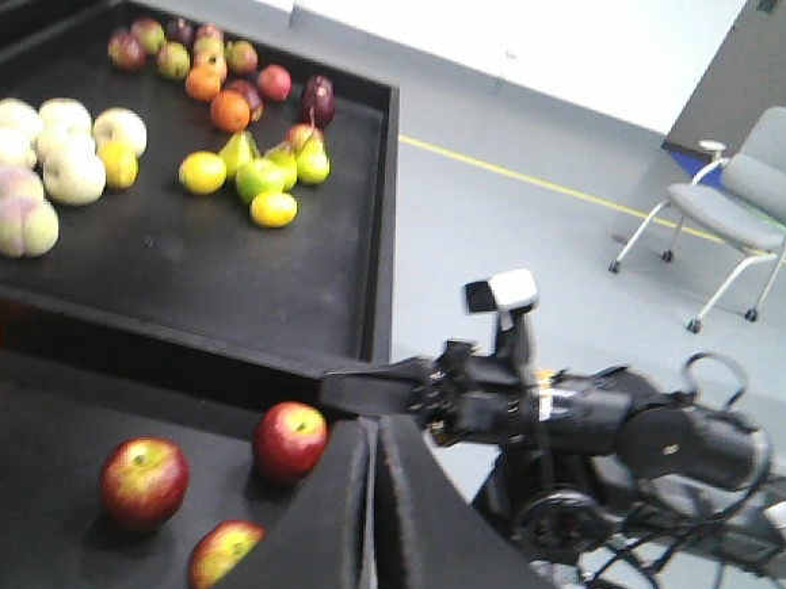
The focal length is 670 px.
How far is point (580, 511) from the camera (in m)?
0.480
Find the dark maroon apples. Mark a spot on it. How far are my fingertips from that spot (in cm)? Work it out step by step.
Where the fingertips would meet: pixel (375, 465), depth: about 12.0 cm
Dark maroon apples: pixel (145, 481), depth: about 56.6 cm
Ahead = object depth - fingertip depth = 56.6 - 12.0 = 44.6 cm
Right of the fingertips: about -19.2 cm
Down from the fingertips: about 12.4 cm
Distance = sqrt(ahead^2 + right^2 + down^2) = sqrt(44.6^2 + (-19.2)^2 + 12.4^2) = 50.1 cm
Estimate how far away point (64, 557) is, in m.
0.572
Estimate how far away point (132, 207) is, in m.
1.012
